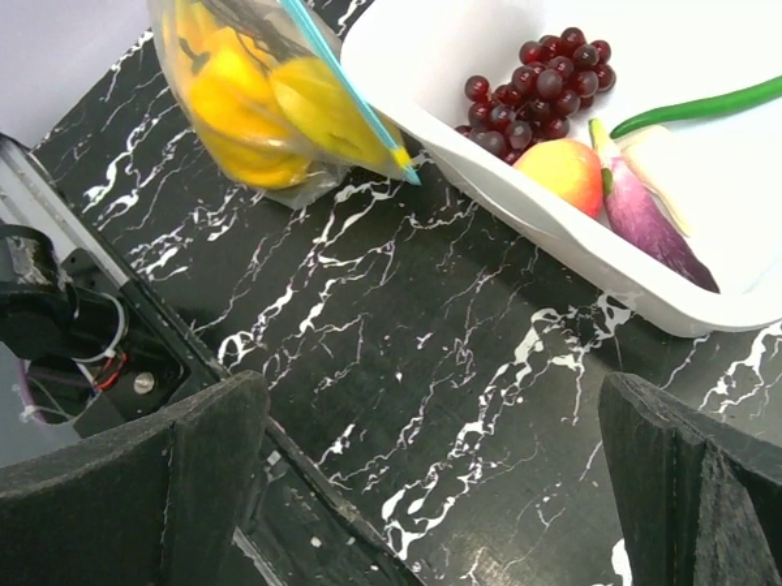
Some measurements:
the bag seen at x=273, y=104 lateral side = left
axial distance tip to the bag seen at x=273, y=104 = 0.29 metres
